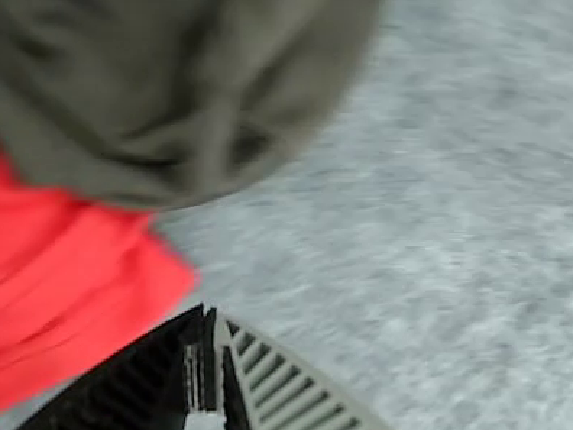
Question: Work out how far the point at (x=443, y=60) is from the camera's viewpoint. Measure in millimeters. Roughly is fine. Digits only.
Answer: 168

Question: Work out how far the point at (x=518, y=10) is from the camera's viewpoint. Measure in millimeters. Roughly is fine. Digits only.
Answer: 167

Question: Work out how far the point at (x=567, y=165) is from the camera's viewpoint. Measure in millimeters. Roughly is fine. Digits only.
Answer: 175

